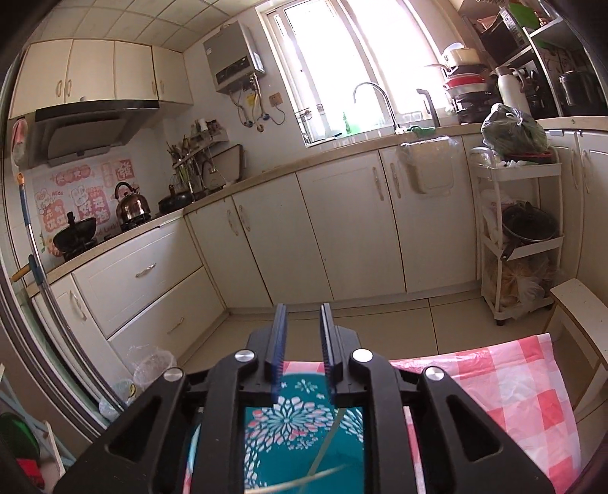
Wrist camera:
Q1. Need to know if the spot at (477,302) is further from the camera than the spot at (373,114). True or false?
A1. False.

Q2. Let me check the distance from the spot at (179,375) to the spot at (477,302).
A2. 1187 millimetres.

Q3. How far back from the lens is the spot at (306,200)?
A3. 1026 millimetres.

